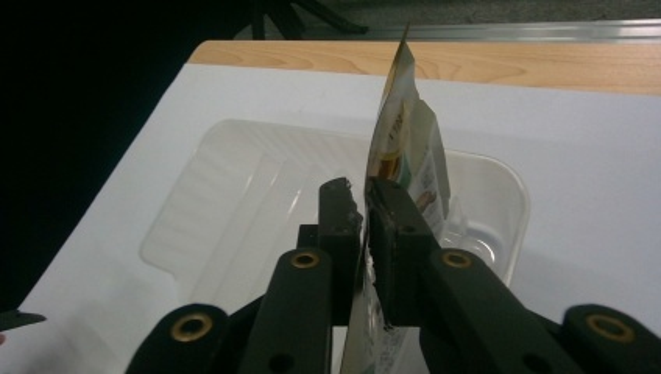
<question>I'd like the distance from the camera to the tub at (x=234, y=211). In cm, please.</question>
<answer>Approximately 29.6 cm</answer>
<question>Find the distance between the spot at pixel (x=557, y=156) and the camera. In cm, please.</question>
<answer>Approximately 22.9 cm</answer>
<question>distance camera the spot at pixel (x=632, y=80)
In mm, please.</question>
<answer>Approximately 247 mm</answer>
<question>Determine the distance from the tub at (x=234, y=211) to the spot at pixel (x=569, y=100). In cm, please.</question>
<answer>Approximately 27.4 cm</answer>
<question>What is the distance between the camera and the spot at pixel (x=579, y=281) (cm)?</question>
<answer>Approximately 19.6 cm</answer>
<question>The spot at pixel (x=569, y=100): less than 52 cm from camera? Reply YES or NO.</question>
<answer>YES</answer>
